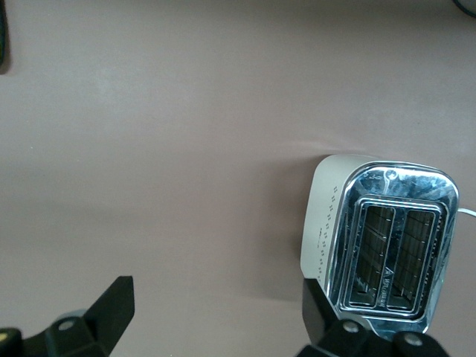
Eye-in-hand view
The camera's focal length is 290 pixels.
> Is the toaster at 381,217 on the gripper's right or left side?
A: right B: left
A
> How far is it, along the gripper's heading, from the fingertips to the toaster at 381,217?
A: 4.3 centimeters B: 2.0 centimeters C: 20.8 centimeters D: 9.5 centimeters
C
